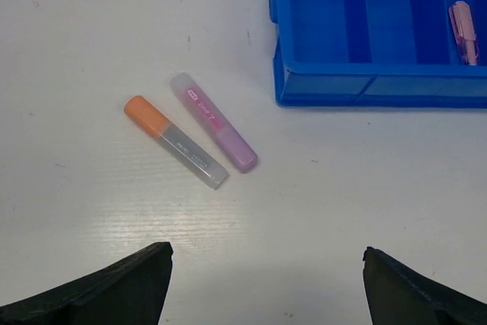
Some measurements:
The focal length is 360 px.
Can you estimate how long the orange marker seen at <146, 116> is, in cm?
About 11.7 cm.
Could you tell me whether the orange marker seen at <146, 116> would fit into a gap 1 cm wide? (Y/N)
N.
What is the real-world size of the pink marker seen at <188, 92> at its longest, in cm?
About 12.1 cm.
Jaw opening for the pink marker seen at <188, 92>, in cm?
About 2.3 cm.
